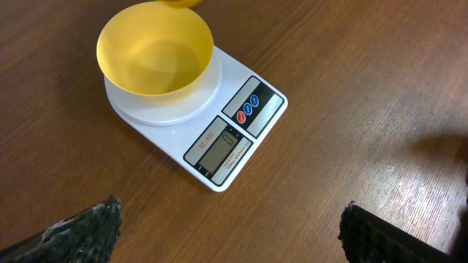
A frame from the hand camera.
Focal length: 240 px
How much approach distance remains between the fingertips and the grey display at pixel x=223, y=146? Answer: The grey display at pixel x=223, y=146: 17.7 centimeters.
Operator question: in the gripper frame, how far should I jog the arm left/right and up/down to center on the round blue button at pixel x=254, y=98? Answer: Shift 2.6 centimeters right and 2.4 centimeters down.
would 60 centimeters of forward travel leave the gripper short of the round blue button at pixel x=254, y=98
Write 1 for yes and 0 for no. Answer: 0
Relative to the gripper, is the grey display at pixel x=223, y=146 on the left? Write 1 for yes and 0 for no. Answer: 1
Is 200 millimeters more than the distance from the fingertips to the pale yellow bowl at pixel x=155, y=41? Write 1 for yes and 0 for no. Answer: 0
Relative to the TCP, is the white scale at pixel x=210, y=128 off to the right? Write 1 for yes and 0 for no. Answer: 0
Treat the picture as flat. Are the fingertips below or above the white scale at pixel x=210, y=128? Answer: The fingertips appear below the white scale at pixel x=210, y=128 in the picture.
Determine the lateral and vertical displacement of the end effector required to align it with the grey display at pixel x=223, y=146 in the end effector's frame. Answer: Move 1.2 centimeters left and 6.9 centimeters down.
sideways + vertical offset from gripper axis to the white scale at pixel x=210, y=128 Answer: Go 2.8 centimeters left and 5.1 centimeters down.
